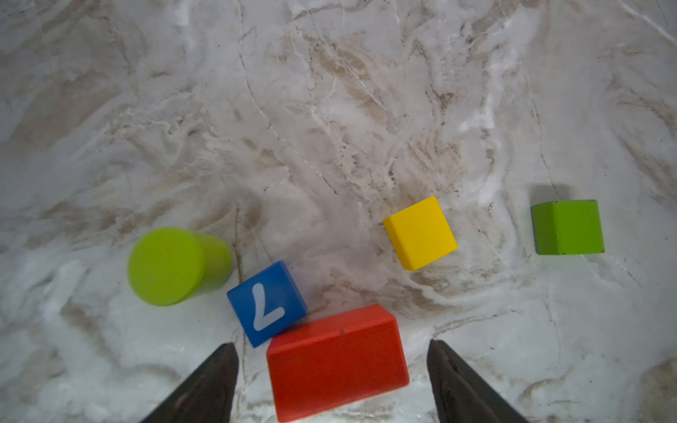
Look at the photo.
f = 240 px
Operator: Moving the red block @ (x=337, y=362) only sideways to close the gap with the lime cylinder @ (x=180, y=265), does it go right or left?
Robot: Left.
Operator: A speaker who always confuses left and right asks for 'the right one' of the red block @ (x=337, y=362) and the lime cylinder @ (x=180, y=265) in this picture. Which do they actually want, the lime cylinder @ (x=180, y=265) or the red block @ (x=337, y=362)?
Robot: The lime cylinder.
